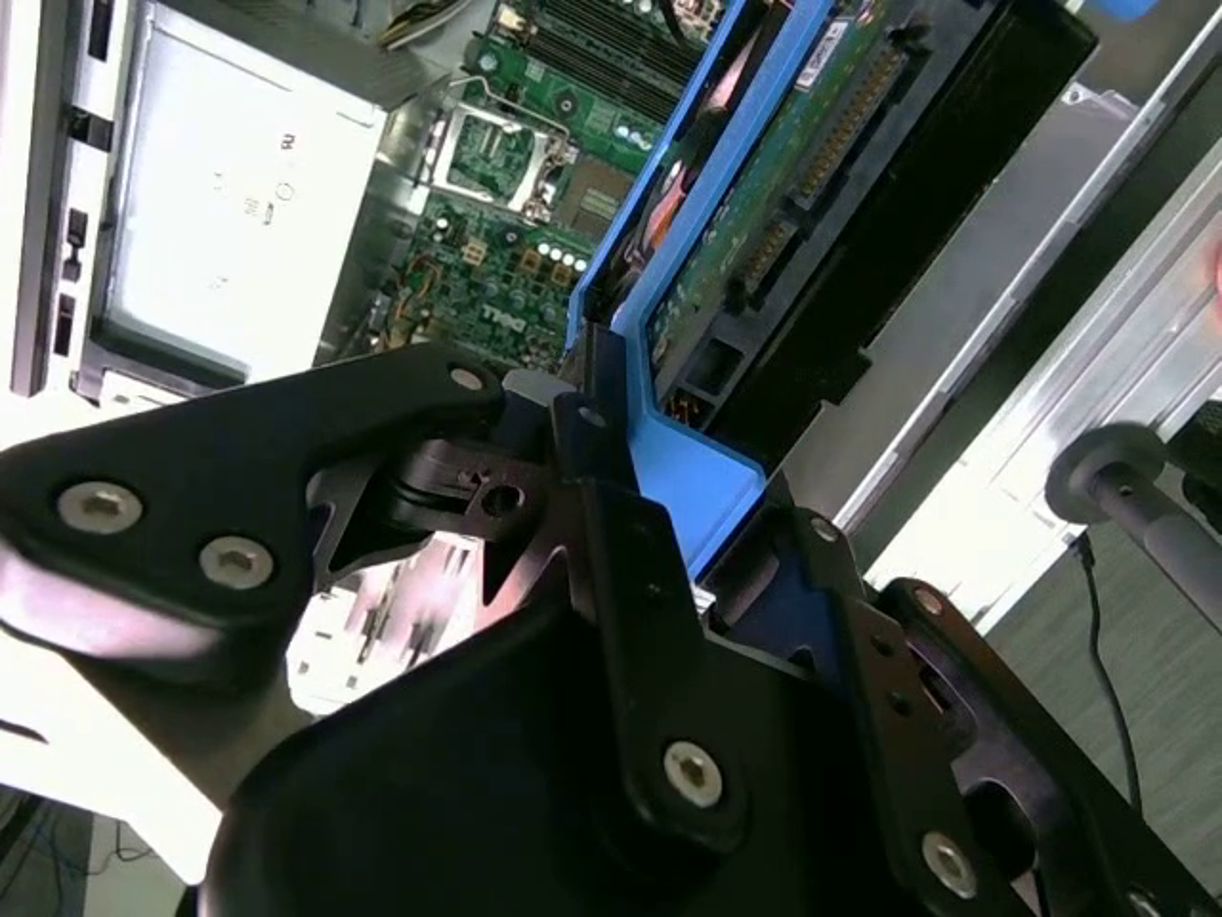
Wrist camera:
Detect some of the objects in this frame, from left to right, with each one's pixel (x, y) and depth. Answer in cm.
green circuit board: [499, 285]; 43.1 cm
green circuit board: [602, 128]; 39.0 cm
green circuit board: [699, 289]; 14.1 cm
gray metal rod: [1173, 539]; 46.9 cm

